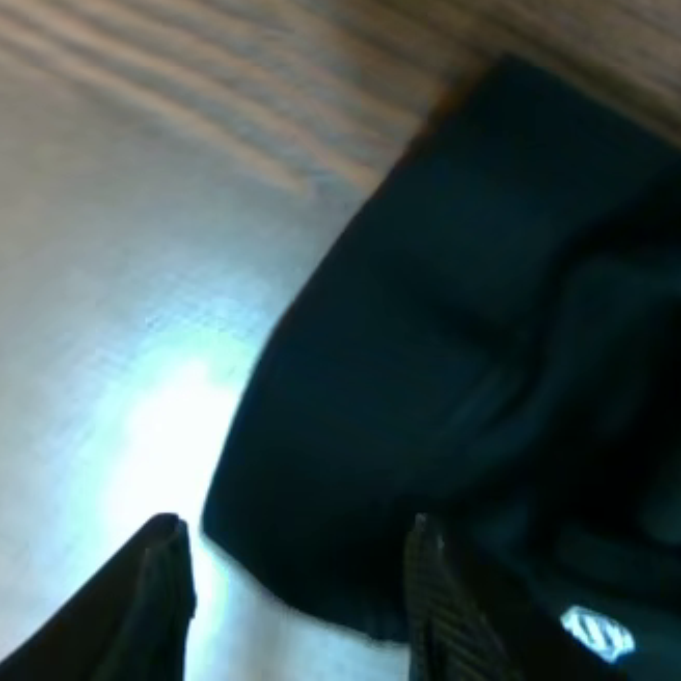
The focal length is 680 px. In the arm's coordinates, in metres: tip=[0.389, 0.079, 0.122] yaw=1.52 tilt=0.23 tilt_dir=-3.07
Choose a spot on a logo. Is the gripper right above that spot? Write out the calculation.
Logo: pixel (619, 642)
Spot straight below the gripper: (308, 323)
Error right in the picture ≈ 0.089 m
Error up in the picture ≈ -0.079 m
Picture right, in the arm's axes = (cos(yaw), sin(yaw)) = (cos(1.52), sin(1.52)) = (0.051, 0.999)
Picture up, in the arm's axes = (-sin(yaw), cos(yaw)) = (-0.999, 0.051)
Move = error right × picture right + error up × picture up = 0.089 × (0.051, 0.999) + (-0.079) × (-0.999, 0.051) = (0.083, 0.085) m
Target = tip + move = (0.389, 0.079) + (0.083, 0.085) = (0.472, 0.164) m
Distance to move = √(0.083² + 0.085²) = 0.119 m
Lined up (within 0.02 m)? 0.119 ≥ 0.02, so no
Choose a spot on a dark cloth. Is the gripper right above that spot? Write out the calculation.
Dark cloth: pixel (611, 358)
Spot straight below the gripper: (308, 323)
Error right in the picture ≈ 0.091 m
Error up in the picture ≈ -0.005 m
Picture right, in the arm's axes = (cos(yaw), sin(yaw)) = (cos(1.52), sin(1.52)) = (0.051, 0.999)
Picture up, in the arm's axes = (-sin(yaw), cos(yaw)) = (-0.999, 0.051)
Move = error right × picture right + error up × picture up = 0.091 × (0.051, 0.999) + (-0.005) × (-0.999, 0.051) = (0.010, 0.091) m
Target = tip + move = (0.389, 0.079) + (0.010, 0.091) = (0.399, 0.170) m
Distance to move = √(0.010² + 0.091²) = 0.092 m
Lined up (within 0.02 m)? 0.092 ≥ 0.02, so no
